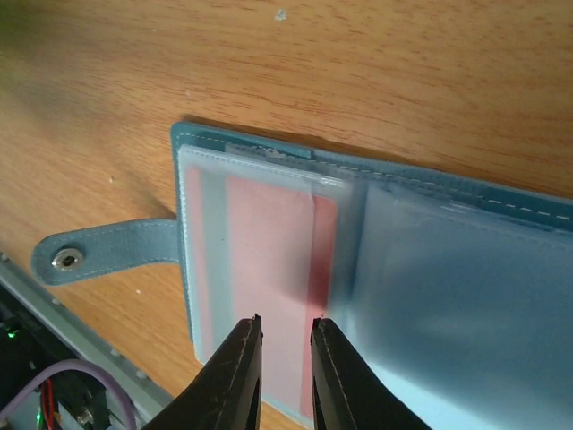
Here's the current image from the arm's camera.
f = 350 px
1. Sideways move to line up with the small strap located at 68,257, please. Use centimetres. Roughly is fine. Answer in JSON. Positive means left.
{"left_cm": 8}
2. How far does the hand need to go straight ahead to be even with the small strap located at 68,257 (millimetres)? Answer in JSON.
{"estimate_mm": 37}
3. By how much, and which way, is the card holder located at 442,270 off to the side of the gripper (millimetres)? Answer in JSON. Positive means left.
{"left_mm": -35}
